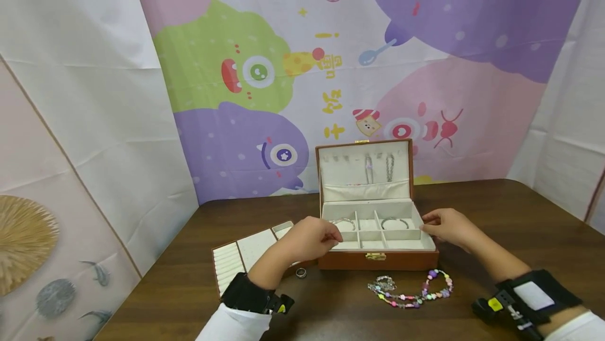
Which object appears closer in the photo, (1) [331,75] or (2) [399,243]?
(2) [399,243]

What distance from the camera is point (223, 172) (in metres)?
0.766

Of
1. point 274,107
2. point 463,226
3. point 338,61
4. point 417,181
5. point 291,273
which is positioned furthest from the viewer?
point 417,181

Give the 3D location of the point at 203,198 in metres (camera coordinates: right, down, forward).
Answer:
(-0.338, 0.101, 0.792)

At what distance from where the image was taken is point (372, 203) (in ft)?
1.968

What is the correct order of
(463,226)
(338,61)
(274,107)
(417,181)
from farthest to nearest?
1. (417,181)
2. (274,107)
3. (338,61)
4. (463,226)

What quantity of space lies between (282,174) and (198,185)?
0.278 m

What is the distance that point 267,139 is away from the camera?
69.4cm

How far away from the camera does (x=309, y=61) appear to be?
1.910 ft

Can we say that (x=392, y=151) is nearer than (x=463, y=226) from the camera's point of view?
No

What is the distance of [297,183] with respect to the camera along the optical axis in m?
0.778

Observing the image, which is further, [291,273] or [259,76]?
[259,76]

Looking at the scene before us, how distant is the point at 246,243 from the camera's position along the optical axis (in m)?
0.575

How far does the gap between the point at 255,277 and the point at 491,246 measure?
367mm

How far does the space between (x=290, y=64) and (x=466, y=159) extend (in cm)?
57.6

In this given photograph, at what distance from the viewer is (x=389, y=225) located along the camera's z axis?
58.6 cm

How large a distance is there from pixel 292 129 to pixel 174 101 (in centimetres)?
32.5

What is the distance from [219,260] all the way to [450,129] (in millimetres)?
682

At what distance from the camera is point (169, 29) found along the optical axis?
1.814ft

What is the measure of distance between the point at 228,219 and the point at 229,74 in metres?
0.457

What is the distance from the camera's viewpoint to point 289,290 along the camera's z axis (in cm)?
46.7

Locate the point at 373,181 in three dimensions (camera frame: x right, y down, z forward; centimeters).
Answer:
(17.7, 2.9, 61.0)

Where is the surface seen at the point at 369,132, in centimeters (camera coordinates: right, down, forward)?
(17.9, -11.9, 66.1)
